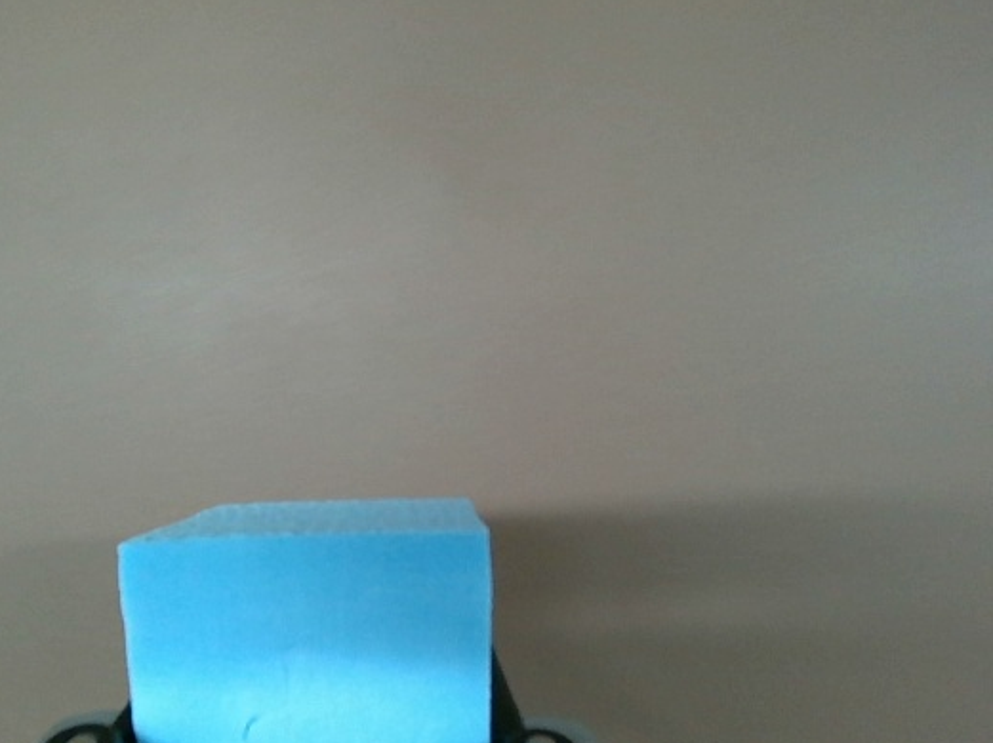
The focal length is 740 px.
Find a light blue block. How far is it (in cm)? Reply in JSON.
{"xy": [309, 637], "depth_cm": 11.1}
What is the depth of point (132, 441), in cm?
29.4
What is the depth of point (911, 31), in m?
0.28
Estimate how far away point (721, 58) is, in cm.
28.4
